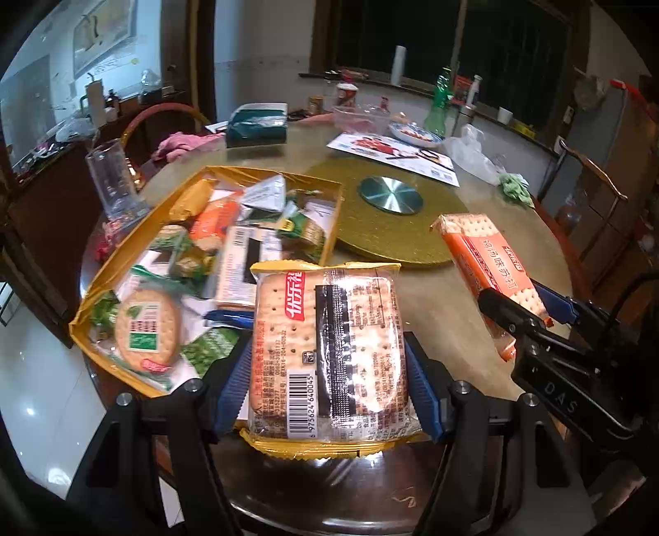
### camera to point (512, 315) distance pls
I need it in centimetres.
11.6 centimetres

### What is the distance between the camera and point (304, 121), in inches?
26.8 inches

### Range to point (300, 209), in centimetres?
33.6 centimetres

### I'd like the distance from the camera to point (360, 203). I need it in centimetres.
39.7 centimetres

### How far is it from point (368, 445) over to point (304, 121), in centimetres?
80.5 centimetres

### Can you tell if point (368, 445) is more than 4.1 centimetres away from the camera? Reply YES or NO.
YES

